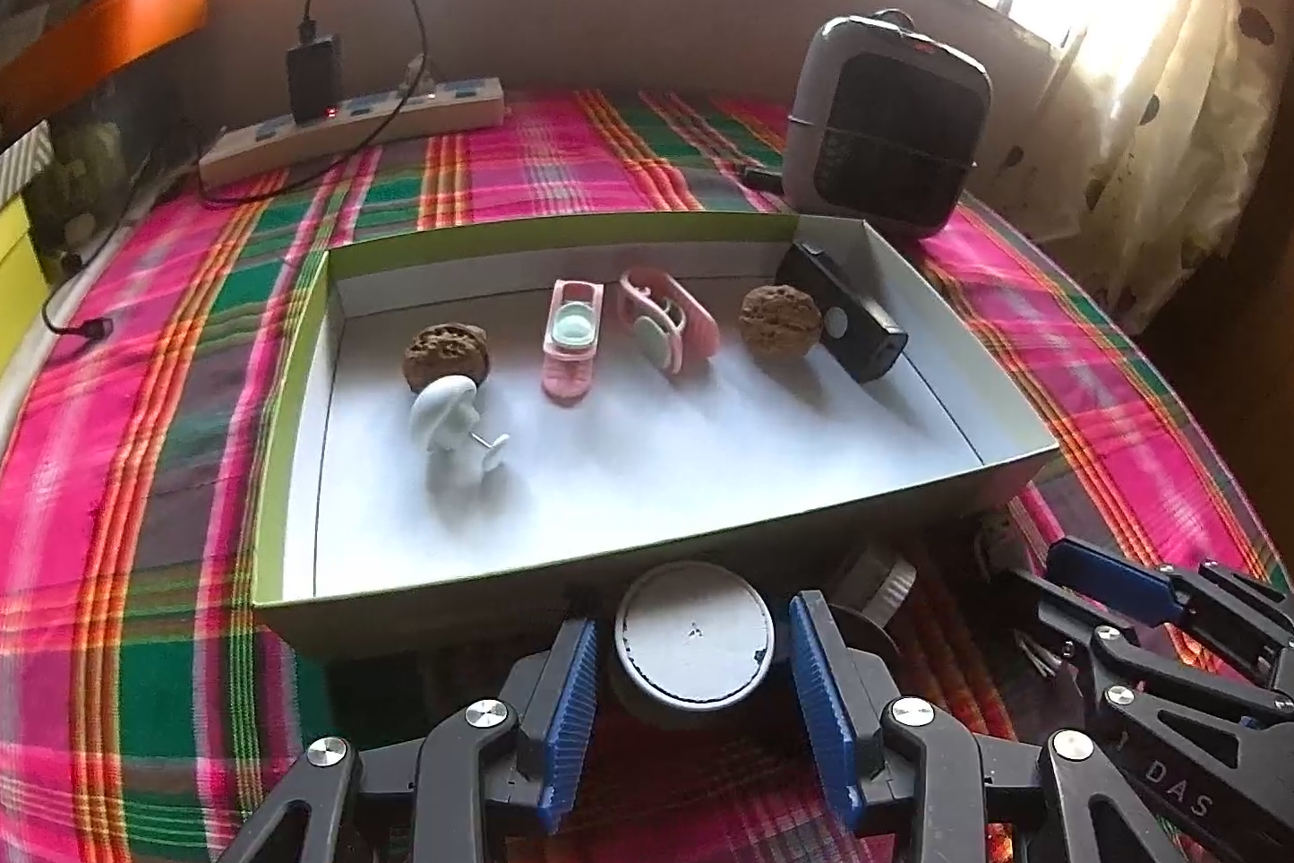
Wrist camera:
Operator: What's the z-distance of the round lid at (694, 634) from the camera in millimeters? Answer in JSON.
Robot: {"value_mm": 112}
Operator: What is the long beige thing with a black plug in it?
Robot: It is a power strip.
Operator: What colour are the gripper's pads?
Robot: Blue
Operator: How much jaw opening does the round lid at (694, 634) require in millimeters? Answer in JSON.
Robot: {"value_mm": 34}
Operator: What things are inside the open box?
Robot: Two brown walnut-like balls, two pink clip-like items, a white mushroom-shaped item, a black device
